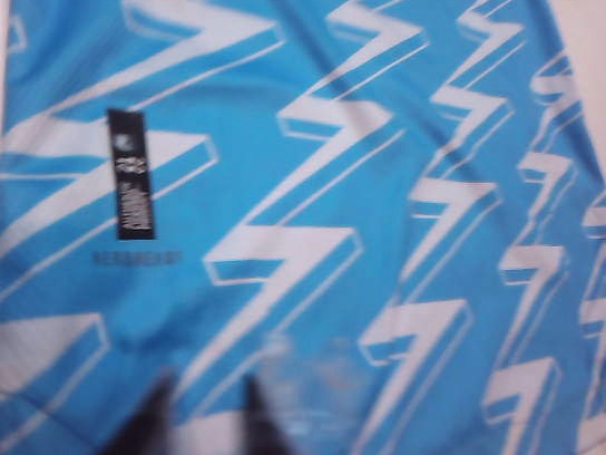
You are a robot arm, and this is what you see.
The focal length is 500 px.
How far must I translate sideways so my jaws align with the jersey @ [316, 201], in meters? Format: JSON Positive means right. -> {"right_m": 0.037}
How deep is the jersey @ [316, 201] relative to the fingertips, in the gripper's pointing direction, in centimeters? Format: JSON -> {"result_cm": 15.2}
